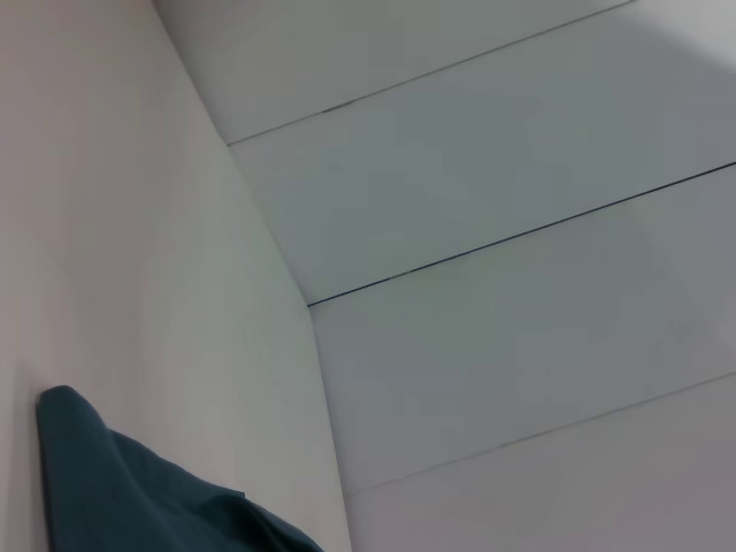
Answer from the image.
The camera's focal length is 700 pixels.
distance camera the surface at (593, 376)
Answer in inches. The surface at (593, 376) sits about 41.6 inches away.
What's the camera's distance to the surface at (569, 21)? Answer in inches. The camera is 38.3 inches from the surface at (569, 21).
What depth would a depth sensor at the camera report for the surface at (282, 396)? Answer in inches. The surface at (282, 396) sits about 33.8 inches away.
Tell me the distance from the camera to the surface at (565, 267). Answer in inches. It's about 47.0 inches away.
What's the camera's distance to the surface at (411, 512)? Answer in inches. Roughly 39.4 inches from the viewpoint.
the depth at the surface at (235, 101)? Answer in inches. Estimated at 37.9 inches.
How far does the surface at (565, 267) sit from the surface at (235, 101)? Answer in inches. My estimate is 24.0 inches.
What's the z-distance of the surface at (588, 255) from the camera? Answer in inches. Approximately 47.1 inches.
